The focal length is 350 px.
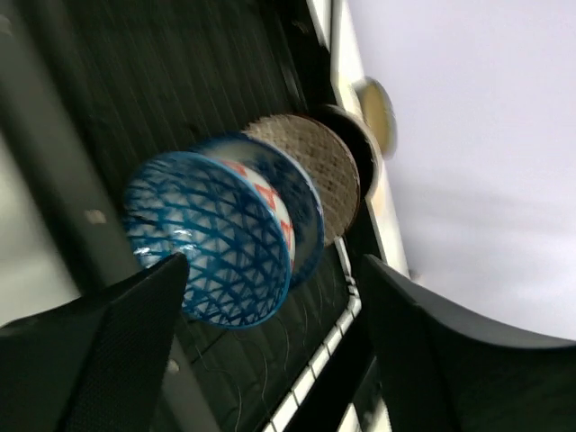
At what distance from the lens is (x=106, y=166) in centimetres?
23.7

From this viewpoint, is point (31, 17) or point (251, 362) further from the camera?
point (251, 362)

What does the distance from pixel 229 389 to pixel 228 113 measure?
0.825 feet

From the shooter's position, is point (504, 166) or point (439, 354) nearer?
point (439, 354)

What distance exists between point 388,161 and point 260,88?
0.464 metres

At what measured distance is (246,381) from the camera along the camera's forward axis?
0.330m

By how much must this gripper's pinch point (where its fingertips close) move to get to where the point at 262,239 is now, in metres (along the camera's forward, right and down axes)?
(0.049, -0.008, -0.006)

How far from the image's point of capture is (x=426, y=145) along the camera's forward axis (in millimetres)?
707

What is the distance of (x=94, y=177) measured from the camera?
172 millimetres

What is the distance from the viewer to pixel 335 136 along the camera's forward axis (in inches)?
10.37

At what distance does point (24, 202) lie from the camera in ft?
0.667

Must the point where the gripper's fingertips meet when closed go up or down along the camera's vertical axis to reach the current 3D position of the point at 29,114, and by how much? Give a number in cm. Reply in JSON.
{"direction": "up", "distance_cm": 6.6}

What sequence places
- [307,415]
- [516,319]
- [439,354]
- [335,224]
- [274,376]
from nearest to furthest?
[439,354], [335,224], [307,415], [274,376], [516,319]

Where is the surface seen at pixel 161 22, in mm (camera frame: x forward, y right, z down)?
(280, -100, -157)

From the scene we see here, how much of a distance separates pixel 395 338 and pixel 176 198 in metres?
0.159

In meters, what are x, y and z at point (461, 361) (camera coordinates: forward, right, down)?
(0.063, 0.032, 0.026)

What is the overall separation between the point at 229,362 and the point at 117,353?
0.808 ft

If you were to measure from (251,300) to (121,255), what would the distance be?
0.263ft

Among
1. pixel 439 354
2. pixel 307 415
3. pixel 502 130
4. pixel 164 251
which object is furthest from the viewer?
pixel 502 130

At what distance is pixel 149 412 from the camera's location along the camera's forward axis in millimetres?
111

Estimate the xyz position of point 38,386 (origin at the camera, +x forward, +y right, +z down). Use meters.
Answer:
(0.063, -0.045, 0.030)

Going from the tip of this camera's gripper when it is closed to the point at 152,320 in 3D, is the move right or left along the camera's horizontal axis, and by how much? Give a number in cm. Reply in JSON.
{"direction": "left", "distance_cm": 3.7}

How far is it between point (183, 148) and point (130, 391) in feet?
0.718

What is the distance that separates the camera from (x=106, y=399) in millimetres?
85

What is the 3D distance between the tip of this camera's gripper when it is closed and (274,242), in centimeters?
4.4

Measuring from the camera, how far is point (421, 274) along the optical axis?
0.821 metres
